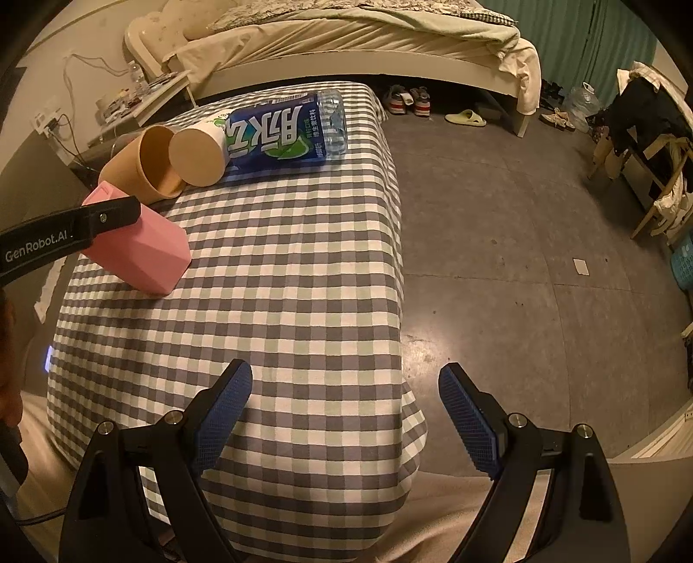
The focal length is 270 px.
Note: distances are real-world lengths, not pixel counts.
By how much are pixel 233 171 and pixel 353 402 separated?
0.25 m

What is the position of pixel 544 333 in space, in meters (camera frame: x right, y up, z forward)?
(0.617, -0.133, 0.658)

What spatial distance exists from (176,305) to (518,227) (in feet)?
3.45

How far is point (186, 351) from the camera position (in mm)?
167

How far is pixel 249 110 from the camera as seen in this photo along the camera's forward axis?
0.634ft

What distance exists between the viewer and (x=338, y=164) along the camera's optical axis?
0.24 meters

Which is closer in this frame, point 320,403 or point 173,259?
point 320,403

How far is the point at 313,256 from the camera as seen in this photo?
19.6 cm

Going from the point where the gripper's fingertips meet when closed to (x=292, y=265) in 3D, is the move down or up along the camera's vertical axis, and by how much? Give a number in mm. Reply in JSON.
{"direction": "up", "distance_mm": 55}

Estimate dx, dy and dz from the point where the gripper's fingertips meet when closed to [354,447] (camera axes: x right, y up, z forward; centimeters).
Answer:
(0.4, -5.5, 0.8)

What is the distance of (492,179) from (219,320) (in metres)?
1.17

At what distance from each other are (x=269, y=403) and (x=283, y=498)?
6.4 cm

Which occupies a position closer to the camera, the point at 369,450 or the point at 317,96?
the point at 369,450

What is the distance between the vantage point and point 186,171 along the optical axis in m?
0.22

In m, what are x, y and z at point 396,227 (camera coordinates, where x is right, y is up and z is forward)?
(0.047, 0.060, 0.246)

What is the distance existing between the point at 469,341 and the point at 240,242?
658 mm

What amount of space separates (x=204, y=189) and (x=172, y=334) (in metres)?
0.16

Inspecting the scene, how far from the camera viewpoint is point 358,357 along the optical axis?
0.531ft

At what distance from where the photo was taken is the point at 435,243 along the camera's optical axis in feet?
2.69

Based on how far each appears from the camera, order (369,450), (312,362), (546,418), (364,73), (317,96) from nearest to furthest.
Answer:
(369,450) < (312,362) < (317,96) < (546,418) < (364,73)

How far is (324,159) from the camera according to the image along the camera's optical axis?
0.25 metres

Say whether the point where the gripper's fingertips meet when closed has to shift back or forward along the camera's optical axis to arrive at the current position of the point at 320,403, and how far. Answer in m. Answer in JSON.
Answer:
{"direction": "forward", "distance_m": 0.021}

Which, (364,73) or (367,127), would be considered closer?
(367,127)

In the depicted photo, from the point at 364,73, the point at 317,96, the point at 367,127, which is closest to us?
the point at 317,96

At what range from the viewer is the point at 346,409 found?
5.83 inches

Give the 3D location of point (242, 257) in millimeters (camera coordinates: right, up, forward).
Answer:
(-82, 26, 199)

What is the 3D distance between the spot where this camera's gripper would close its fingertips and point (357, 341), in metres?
0.04
